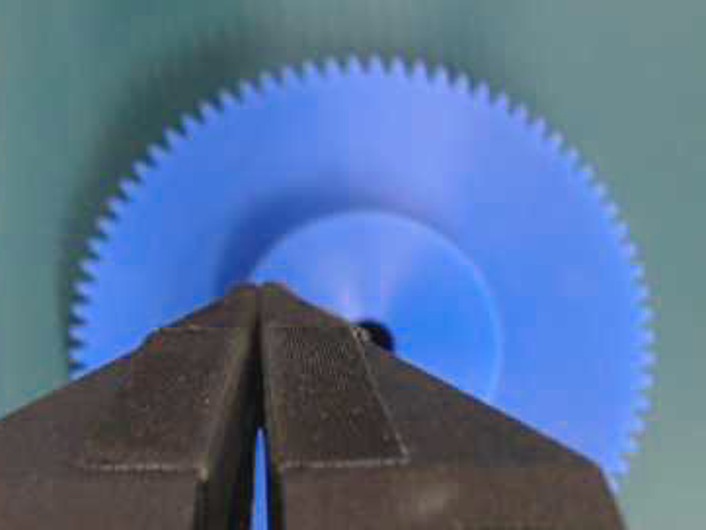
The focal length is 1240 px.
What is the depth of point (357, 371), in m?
0.123
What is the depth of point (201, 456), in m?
0.103
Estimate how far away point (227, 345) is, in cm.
13.4
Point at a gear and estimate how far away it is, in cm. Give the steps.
Location: (406, 197)
Edge pixels: (121, 193), (644, 297)
Size in the image = sqrt((644 - 121)^2 + (297 - 193)^2) = 533 px
Physical size: about 12.1 cm
Depth = focal length * physical size / size in the image = 1240 * 12.1 / 533 = 28.2 cm
